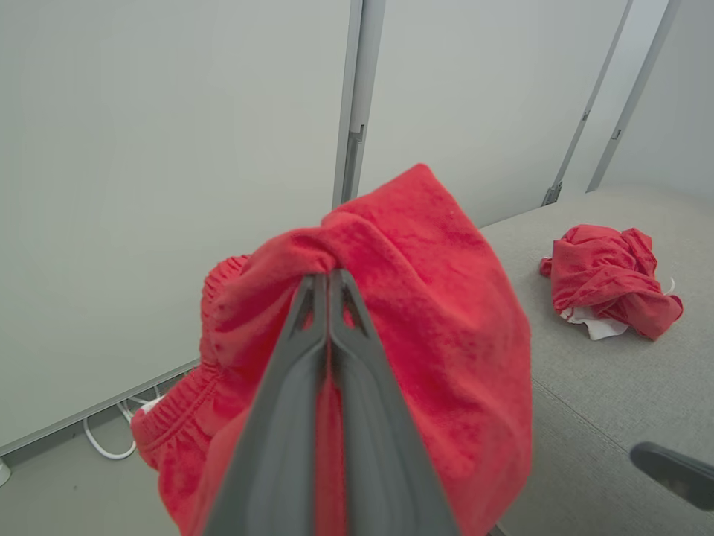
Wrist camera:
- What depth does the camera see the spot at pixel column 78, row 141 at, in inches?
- About 16.3 in.
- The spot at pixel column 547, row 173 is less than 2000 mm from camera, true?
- yep
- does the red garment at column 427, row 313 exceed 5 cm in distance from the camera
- yep
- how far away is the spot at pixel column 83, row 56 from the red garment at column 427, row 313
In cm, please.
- About 50.0 cm apart.
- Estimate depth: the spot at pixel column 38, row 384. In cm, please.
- The spot at pixel column 38, row 384 sits about 52.0 cm away.
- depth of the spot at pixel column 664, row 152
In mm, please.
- I'd estimate 1129 mm.
